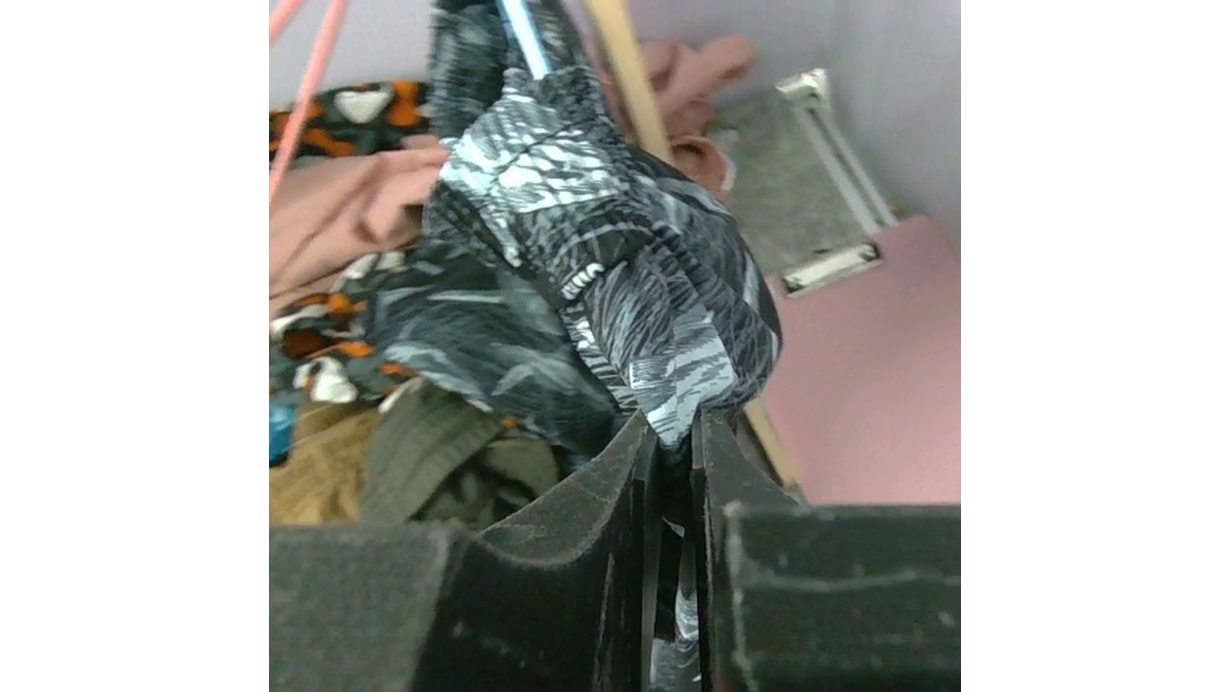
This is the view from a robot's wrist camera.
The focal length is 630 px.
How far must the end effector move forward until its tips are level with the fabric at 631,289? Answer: The fabric at 631,289: 1.9 centimetres.
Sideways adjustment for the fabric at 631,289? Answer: Roughly 1.1 centimetres to the left for the fabric at 631,289.
